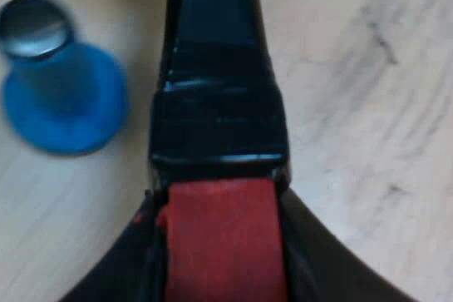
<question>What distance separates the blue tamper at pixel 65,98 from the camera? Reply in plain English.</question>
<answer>That's 0.182 m.</answer>
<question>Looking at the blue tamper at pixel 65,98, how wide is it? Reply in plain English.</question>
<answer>Something like 0.048 m.</answer>
